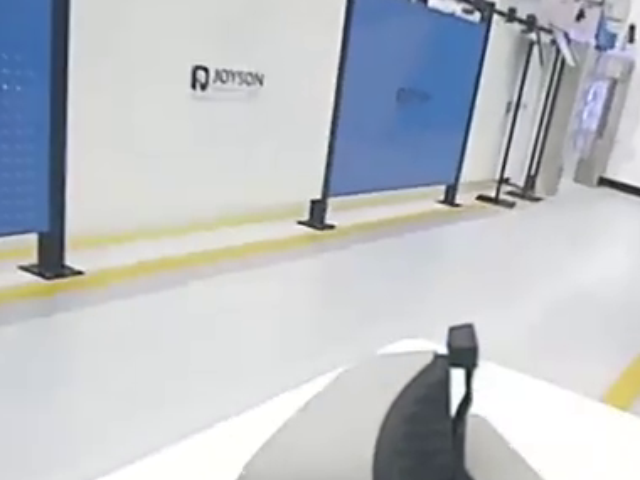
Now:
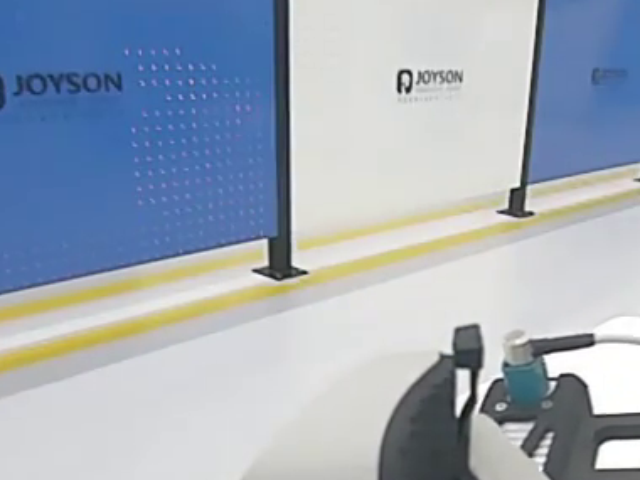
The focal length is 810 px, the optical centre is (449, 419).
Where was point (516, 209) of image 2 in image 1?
[316, 221]
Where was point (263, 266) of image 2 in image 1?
[31, 264]
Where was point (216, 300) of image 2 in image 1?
out of view
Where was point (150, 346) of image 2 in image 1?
out of view
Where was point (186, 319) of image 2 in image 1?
out of view
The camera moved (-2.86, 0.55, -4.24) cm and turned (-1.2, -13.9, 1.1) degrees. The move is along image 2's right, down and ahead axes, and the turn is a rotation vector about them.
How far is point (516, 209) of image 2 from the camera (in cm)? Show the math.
Same point in image 1: (316, 221)
Lens distortion: small
Corrected for the turn = (316, 221) rotated by (1.2, 13.9, -1.1) degrees = (510, 206)
Parallax in x = 510 - 516 = -6 px, too small to triangulate
Estimated depth ≈ 367.3 cm
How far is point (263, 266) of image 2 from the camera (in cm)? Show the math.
Same point in image 1: (31, 264)
Lens distortion: too large to triangulate
Estimated depth ≈ 261.1 cm
